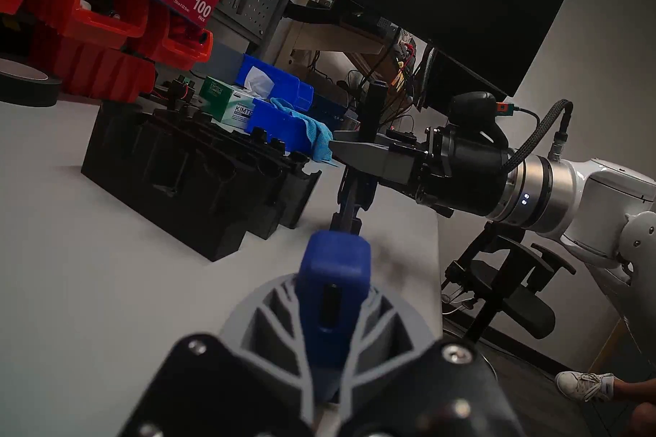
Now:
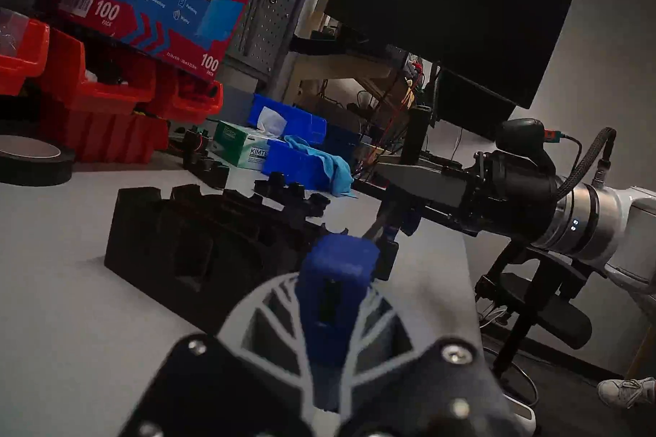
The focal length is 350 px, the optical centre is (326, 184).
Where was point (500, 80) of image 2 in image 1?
[489, 66]
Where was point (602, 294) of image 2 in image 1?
[569, 289]
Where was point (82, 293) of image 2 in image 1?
[58, 191]
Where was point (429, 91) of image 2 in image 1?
[420, 74]
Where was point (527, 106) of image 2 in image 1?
[512, 93]
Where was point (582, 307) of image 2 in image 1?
[548, 300]
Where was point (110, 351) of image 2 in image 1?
[80, 237]
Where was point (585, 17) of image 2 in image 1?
[581, 21]
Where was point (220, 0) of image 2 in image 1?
out of view
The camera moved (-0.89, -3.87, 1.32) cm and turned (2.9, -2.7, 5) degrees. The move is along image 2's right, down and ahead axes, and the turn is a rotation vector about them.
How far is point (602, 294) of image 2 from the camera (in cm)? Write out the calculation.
Match in image 1: (569, 289)
Lens distortion: too large to triangulate
Depth by eye: about 221.3 cm
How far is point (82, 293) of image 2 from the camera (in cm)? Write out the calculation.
Match in image 1: (58, 191)
Lens distortion: too large to triangulate
Depth by eye: about 20.1 cm
